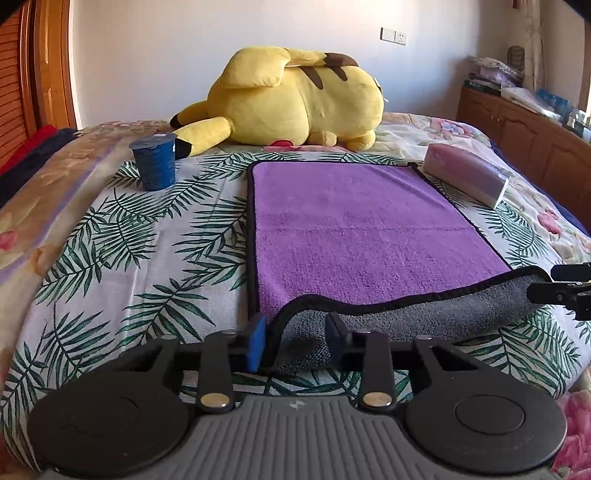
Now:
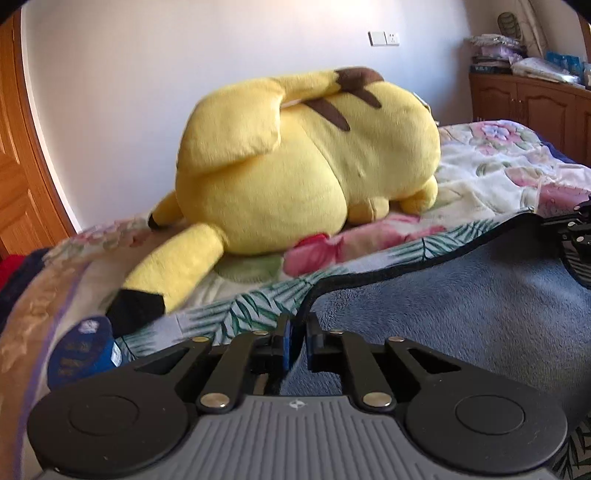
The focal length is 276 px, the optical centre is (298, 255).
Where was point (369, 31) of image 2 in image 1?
[382, 27]
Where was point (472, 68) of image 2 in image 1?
[466, 82]
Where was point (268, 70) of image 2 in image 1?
[285, 37]
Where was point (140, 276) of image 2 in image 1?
[180, 132]
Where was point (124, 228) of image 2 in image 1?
[147, 124]
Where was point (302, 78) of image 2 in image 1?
[303, 52]
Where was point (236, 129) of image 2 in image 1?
[258, 71]
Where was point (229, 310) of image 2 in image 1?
[228, 157]
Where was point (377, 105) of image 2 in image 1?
[344, 79]
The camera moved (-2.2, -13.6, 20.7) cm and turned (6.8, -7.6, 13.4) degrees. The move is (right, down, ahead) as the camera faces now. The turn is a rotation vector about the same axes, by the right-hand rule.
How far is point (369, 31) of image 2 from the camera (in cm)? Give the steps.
In image 1: (382, 27)
Lens distortion: too large to triangulate
Depth ≈ 102.0 cm
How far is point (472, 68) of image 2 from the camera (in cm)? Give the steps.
In image 1: (466, 82)
Lens distortion: too large to triangulate
Depth ≈ 111.5 cm
